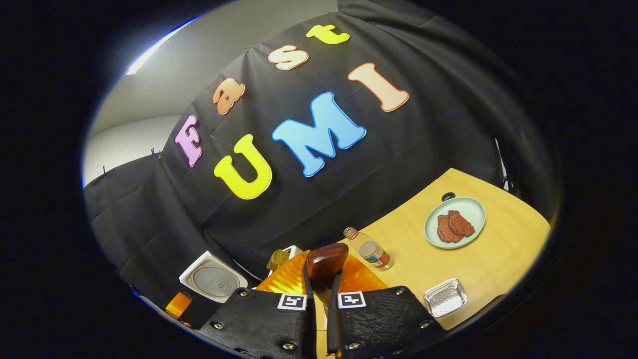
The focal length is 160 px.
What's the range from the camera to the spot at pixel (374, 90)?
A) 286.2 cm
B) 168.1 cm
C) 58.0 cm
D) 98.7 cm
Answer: C
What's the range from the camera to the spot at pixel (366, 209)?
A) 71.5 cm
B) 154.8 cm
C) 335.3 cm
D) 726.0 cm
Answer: A
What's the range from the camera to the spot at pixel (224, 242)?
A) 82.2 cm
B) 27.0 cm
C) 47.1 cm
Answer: A
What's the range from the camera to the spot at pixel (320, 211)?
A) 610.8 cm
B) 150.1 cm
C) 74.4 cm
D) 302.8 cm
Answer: C
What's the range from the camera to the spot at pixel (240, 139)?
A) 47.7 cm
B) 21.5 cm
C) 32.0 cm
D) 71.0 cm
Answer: D
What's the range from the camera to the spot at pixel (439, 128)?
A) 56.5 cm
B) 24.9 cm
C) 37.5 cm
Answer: A
